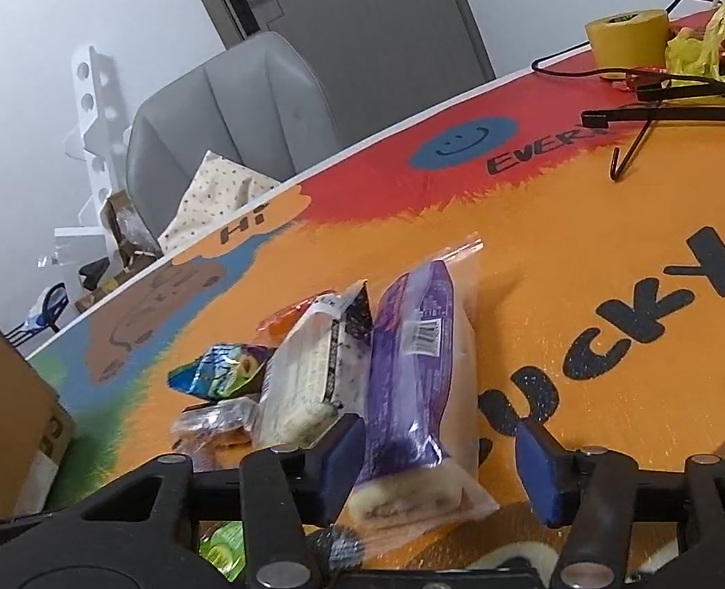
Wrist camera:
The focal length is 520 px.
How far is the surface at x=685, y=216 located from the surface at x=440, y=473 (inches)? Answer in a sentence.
The distance from the surface at x=685, y=216 to the surface at x=440, y=473 is 7.3 inches.
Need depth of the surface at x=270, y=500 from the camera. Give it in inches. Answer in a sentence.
The distance from the camera to the surface at x=270, y=500 is 3.1 inches.
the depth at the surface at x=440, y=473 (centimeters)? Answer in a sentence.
From the viewpoint of this photo, the surface at x=440, y=473 is 15.0 centimeters away.
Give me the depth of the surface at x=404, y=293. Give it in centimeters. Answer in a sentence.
From the lens, the surface at x=404, y=293 is about 22.2 centimeters away.
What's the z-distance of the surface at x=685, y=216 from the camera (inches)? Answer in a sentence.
The surface at x=685, y=216 has a depth from the camera of 8.8 inches.
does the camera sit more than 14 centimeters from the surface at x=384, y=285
Yep.
